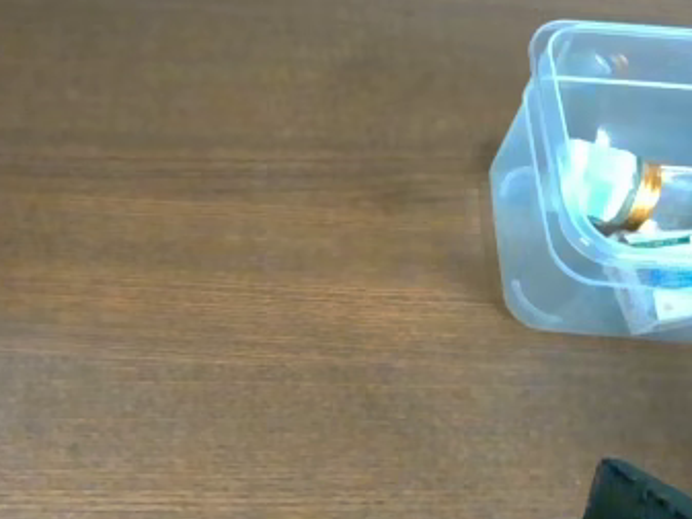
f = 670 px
### Along the viewing direction, how far away is point 469,413?
a: 49.1 centimeters
b: 34.0 centimeters
b

### Point 306,167 or point 348,474, which one's closer?
a: point 306,167
b: point 348,474
b

### Length of the straight line joining point 212,483 and point 140,115?
a: 22.1 centimeters
b: 10.7 centimeters
a

